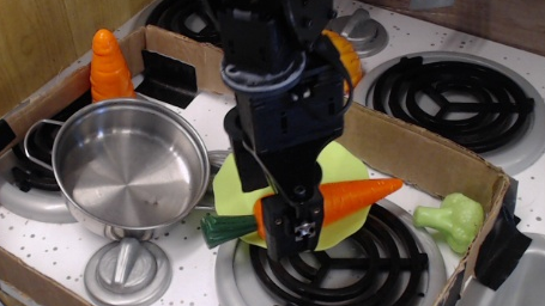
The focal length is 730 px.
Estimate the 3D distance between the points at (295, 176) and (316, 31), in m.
0.068
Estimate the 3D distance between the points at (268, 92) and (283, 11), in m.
0.041
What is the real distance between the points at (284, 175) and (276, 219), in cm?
2.3
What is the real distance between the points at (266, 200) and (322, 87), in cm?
6.2
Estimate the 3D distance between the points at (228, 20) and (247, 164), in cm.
12.0
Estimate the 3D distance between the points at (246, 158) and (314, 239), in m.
0.063
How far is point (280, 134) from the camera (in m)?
0.352
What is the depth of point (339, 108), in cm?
35.2
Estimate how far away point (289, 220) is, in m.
0.357
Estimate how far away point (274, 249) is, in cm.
37.9
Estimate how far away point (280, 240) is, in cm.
36.7
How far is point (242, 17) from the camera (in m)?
0.308
